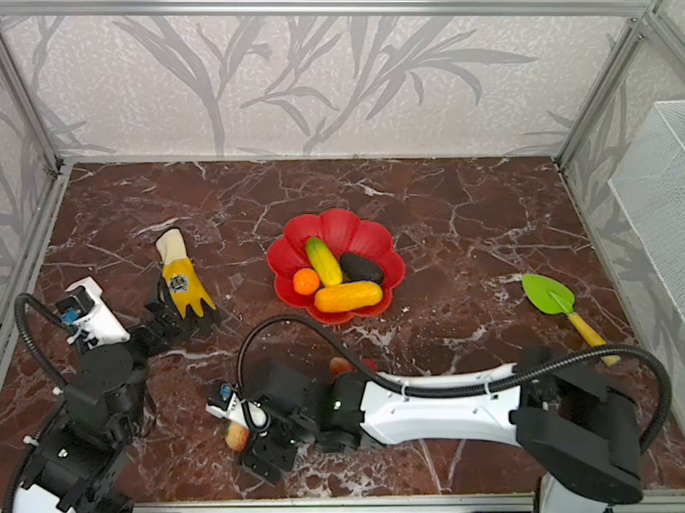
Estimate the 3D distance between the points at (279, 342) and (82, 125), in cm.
65.8
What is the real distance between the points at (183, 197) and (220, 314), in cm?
30.8
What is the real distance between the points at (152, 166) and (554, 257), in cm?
87.6
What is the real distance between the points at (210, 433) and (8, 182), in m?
0.66
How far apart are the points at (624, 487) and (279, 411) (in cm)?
35.5
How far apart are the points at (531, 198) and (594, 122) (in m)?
0.21
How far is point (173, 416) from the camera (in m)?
0.87
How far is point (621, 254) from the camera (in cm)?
109.8
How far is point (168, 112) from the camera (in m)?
1.18
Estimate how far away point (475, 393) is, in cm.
50.8
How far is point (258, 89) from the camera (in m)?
1.14
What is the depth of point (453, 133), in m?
1.24
